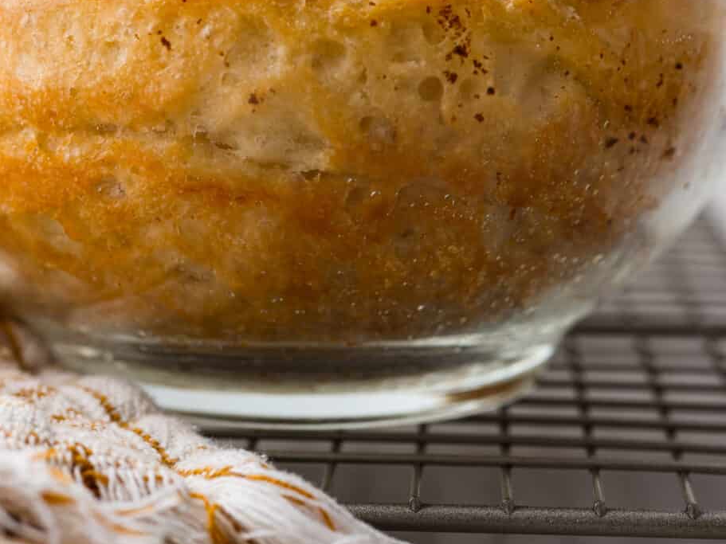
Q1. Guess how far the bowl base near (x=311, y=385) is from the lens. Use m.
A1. 0.476 metres

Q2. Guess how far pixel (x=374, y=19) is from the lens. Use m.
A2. 0.437 metres

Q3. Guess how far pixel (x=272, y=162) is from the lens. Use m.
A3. 0.444 metres

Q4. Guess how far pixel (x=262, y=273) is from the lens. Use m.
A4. 0.455 metres

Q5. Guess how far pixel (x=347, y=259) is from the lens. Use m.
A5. 0.452 metres

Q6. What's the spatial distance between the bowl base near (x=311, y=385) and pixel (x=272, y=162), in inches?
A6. 2.3 inches

